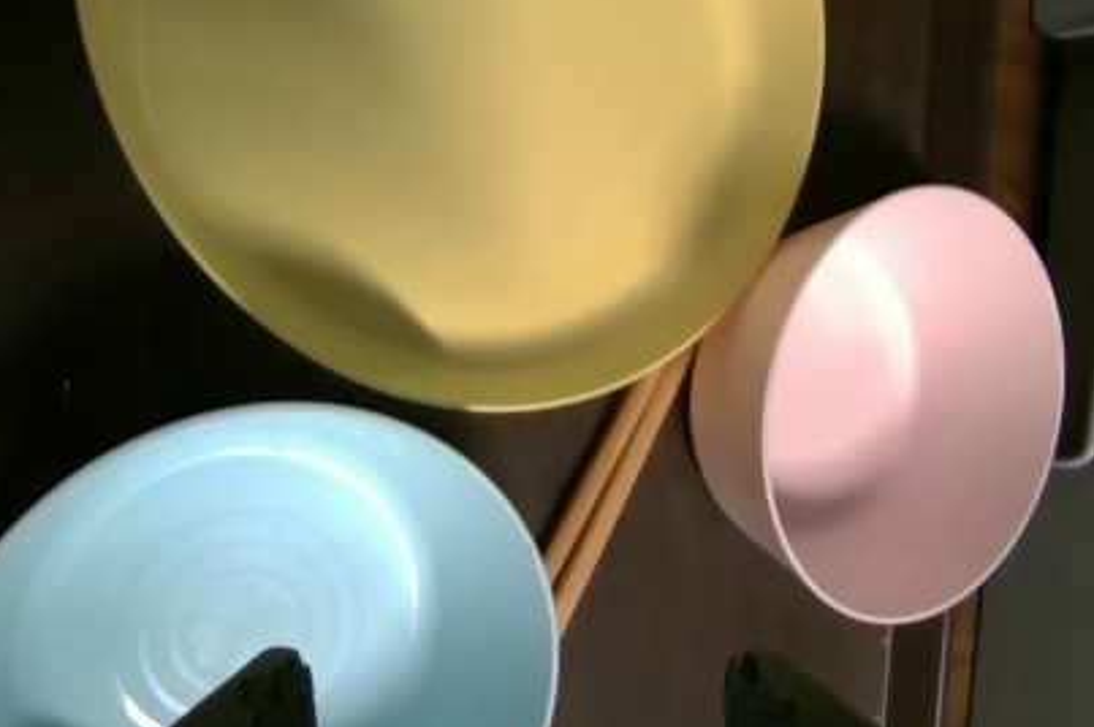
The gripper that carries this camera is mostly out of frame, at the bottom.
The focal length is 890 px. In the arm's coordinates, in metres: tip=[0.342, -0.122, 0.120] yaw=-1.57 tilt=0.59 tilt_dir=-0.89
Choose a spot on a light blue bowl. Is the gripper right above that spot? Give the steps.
Light blue bowl: at (286, 524)
Going straight down, the gripper lands at: (265, 481)
Offset right in the picture ≈ 0.005 m
Offset up in the picture ≈ -0.011 m
Picture right, in the arm's axes = (cos(yaw), sin(yaw)) = (cos(-1.57), sin(-1.57)) = (0.001, -1.000)
Picture up, in the arm's axes = (-sin(yaw), cos(yaw)) = (1.000, 0.001)
Move = offset right × picture right + offset up × picture up = 0.005 × (0.001, -1.000) + (-0.011) × (1.000, 0.001) = (-0.011, -0.005) m
Goal = tip + move = (0.342, -0.122) + (-0.011, -0.005) = (0.331, -0.127) m
Length of the move = √((-0.011)² + (-0.005)²) = 0.012 m
Lined up (within 0.02 m)? 0.012 < 0.02, so yes
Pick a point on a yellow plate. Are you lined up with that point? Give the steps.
Yellow plate: at (462, 93)
Going straight down, the gripper lands at: (265, 481)
Offset right in the picture ≈ 0.050 m
Offset up in the picture ≈ 0.091 m
Picture right, in the arm's axes = (cos(yaw), sin(yaw)) = (cos(-1.57), sin(-1.57)) = (0.001, -1.000)
Picture up, in the arm's axes = (-sin(yaw), cos(yaw)) = (1.000, 0.001)
Move = offset right × picture right + offset up × picture up = 0.050 × (0.001, -1.000) + 0.091 × (1.000, 0.001) = (0.091, -0.050) m
Goal = tip + move = (0.342, -0.122) + (0.091, -0.050) = (0.433, -0.172) m
Length of the move = √(0.091² + (-0.050)²) = 0.104 m
Lined up (within 0.02 m)? 0.104 ≥ 0.02, so no
